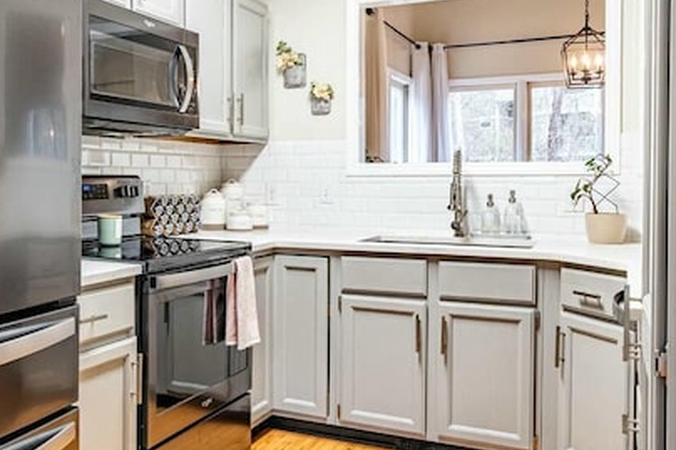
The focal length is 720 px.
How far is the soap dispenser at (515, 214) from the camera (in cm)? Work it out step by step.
Edges: (514, 190), (514, 237)
Real size: about 22.3 cm
Size in pixels = 237 - 190 = 47 px
Depth = focal length * real size / size in pixels = 720 * 22.3 / 47 = 341.6 cm
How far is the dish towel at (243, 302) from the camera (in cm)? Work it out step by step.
Edges: (235, 258), (244, 350)
Real size: about 35.2 cm
Size in pixels = sqrt((244 - 235)^2 + (350 - 258)^2) = 92 px
Depth = focal length * real size / size in pixels = 720 * 35.2 / 92 = 275.5 cm
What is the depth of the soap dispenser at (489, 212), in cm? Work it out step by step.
Edges: (492, 194), (489, 236)
Real size: about 20.4 cm
Size in pixels = sqrt((492 - 489)^2 + (236 - 194)^2) = 42 px
Depth = focal length * real size / size in pixels = 720 * 20.4 / 42 = 349.7 cm
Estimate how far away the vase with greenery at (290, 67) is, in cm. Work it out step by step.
Edges: (283, 40), (288, 89)
Real size: about 26.7 cm
Size in pixels = sqrt((288 - 283)^2 + (89 - 40)^2) = 49 px
Depth = focal length * real size / size in pixels = 720 * 26.7 / 49 = 392.3 cm
